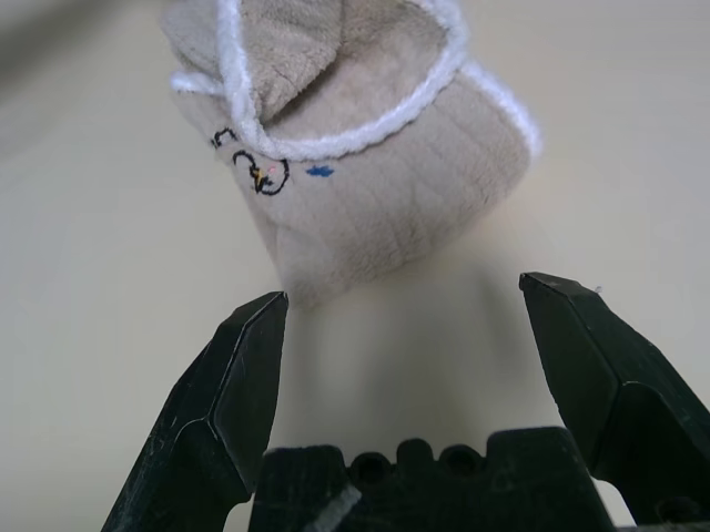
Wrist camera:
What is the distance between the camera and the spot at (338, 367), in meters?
I'd estimate 0.160 m.
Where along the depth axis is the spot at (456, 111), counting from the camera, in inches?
I'd say 6.9 in.
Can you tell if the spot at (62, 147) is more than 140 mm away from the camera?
yes
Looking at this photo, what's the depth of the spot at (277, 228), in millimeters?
The spot at (277, 228) sits about 182 mm away.
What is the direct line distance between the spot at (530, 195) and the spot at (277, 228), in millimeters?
112 mm or so.
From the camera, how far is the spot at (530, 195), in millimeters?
About 193 mm from the camera.
